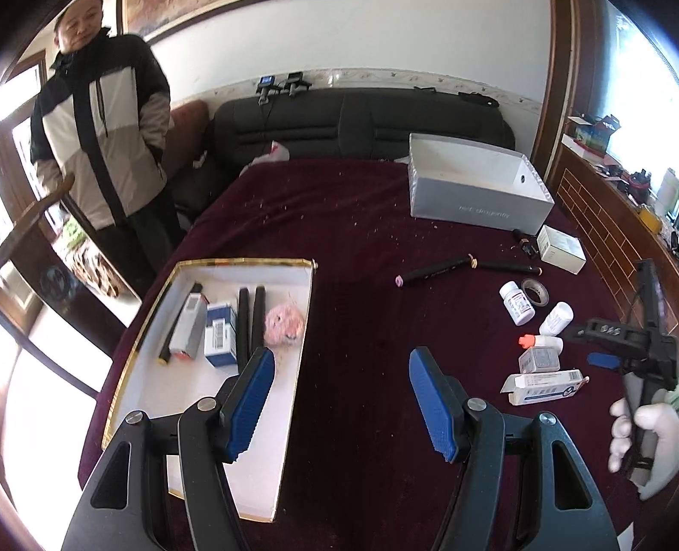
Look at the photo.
Is it the case that the spot at (495, 126) lies farther from the camera than the spot at (494, 284)? -> yes
How do the spot at (542, 382) and the spot at (192, 307) compare, which is closer to the camera? -> the spot at (542, 382)
What's the as-the-crow-flies distance from the spot at (495, 126) to the spot at (345, 112)? -> 32.7 in
Range to the spot at (345, 112)? -> 46.5 in
How much distance separates the camera from the spot at (378, 361)? -> 11.5 in
Depth reading at the spot at (295, 315)? -> 11.7 in
